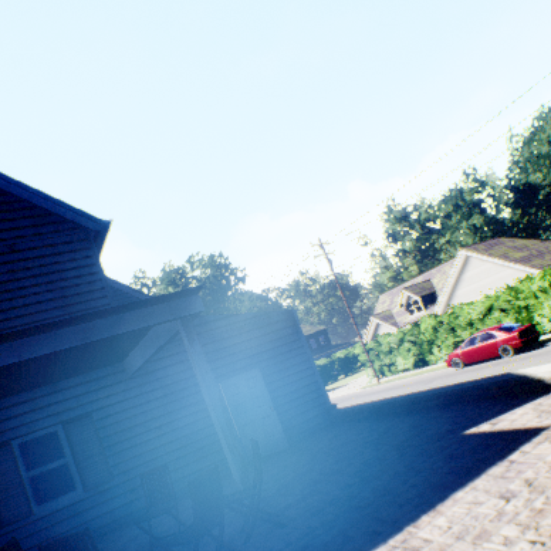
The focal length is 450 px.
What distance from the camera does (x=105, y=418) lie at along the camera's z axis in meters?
10.00

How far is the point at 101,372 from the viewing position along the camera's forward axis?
1036 centimetres

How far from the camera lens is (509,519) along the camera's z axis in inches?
146

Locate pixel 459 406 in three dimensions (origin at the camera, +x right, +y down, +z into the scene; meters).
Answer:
(3.53, 2.59, 8.79)

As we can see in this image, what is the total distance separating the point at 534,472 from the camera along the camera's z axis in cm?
450

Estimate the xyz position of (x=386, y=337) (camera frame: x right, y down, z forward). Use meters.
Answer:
(8.52, 4.99, 35.47)

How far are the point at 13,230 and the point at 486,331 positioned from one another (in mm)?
22464

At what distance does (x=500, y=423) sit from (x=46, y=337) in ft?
21.1

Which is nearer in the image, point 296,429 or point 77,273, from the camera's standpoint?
point 77,273

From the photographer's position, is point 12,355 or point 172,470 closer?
point 12,355

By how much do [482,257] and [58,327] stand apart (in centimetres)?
3887

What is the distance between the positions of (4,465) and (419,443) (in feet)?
26.9

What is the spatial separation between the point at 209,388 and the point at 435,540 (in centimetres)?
374

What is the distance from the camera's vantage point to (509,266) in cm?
3789

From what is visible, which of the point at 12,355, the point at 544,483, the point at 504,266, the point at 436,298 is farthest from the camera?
the point at 436,298

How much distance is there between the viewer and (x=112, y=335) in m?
5.92

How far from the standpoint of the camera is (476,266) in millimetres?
40085

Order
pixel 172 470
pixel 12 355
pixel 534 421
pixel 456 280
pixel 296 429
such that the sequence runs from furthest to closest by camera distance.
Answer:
pixel 456 280, pixel 296 429, pixel 172 470, pixel 534 421, pixel 12 355

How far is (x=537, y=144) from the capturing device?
7935 centimetres

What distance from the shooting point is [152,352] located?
28.5ft

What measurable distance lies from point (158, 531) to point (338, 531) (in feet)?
14.1

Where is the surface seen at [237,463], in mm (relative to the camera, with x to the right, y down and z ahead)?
(-553, 2784, 6341)

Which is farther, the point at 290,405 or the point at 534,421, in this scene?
the point at 290,405
